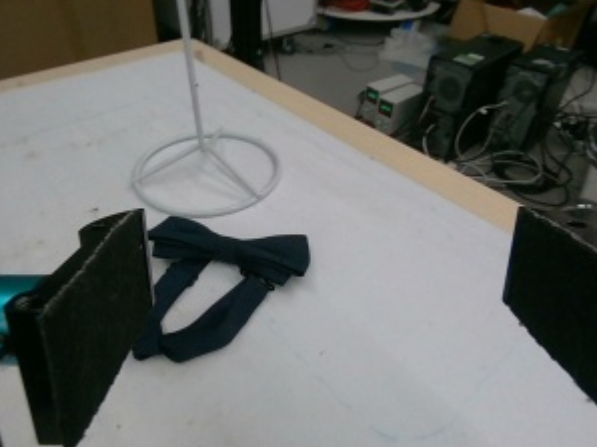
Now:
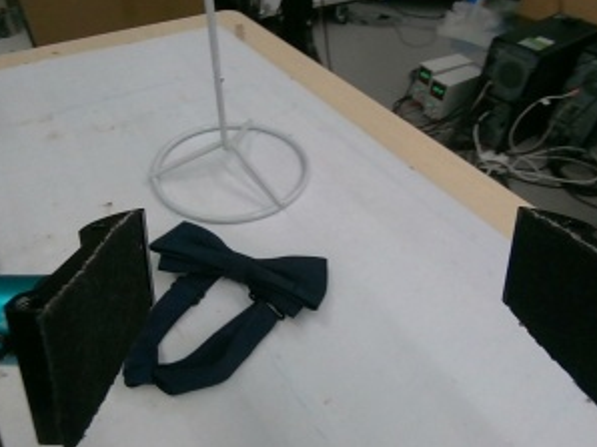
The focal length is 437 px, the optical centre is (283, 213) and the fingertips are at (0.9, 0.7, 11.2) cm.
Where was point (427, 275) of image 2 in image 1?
[398, 242]
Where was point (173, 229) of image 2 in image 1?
[162, 222]
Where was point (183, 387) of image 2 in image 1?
[188, 354]
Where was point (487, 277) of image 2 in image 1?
[448, 240]
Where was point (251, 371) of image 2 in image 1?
[249, 335]
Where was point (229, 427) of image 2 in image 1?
[236, 384]
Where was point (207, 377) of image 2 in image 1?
[209, 344]
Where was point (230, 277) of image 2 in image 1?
[220, 259]
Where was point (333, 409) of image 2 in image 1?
[329, 359]
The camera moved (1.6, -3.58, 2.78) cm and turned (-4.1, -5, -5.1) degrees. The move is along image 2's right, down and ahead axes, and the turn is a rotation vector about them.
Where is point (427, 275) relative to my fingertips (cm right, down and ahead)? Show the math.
Same point in image 1: (398, 242)
Lens distortion: small
Corrected for the turn = (398, 242) rotated by (4.1, 5, 5.1) degrees = (438, 223)
Disparity in y = 223 - 275 = -52 px
Pixels from centre = 223 - 213 = 10 px
Depth = (focal length * move down - pixels from centre * move ahead) / disparity = (437 * (-3.58) - 10 * 2.78) / (-52) = (-1564.46 - 27.8) / (-52) = -1592.26 / (-52) = 30.6 cm
Right of the camera = (x - centre x) * depth / focal length = (427 - 283) * 30.6 / 437 = 10.1 cm
Down from the camera = (y - centre y) * depth / focal length = (275 - 213) * 30.6 / 437 = 4.3 cm
Offset = (right, down, depth) - fingertips = (10.1, 4.3, 30.6) - (0.9, 0.7, 11.2) = (9.2, 3.6, 19.4) cm
Between the fingers? no
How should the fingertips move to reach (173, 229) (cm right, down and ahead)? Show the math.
Same point in image 1: (162, 222)
Lens distortion: small
Corrected for the turn = (162, 222) rotated by (4.1, 5, 5.1) degrees = (203, 182)
Disparity in y = 182 - 229 = -47 px
Pixels from centre = 182 - 213 = -31 px
Depth = (focal length * move down - pixels from centre * move ahead) / disparity = (437 * (-3.58) - (-31) * 2.78) / (-47) = (-1564.46 - (-86.18)) / (-47) = -1478.28 / (-47) = 31.5 cm
Right of the camera = (x - centre x) * depth / focal length = (173 - 283) * 31.5 / 437 = -7.9 cm
Down from the camera = (y - centre y) * depth / focal length = (229 - 213) * 31.5 / 437 = 1.2 cm
Offset = (right, down, depth) - fingertips = (-7.9, 1.2, 31.5) - (0.9, 0.7, 11.2) = (-8.8, 0.5, 20.3) cm
Between the fingers? no
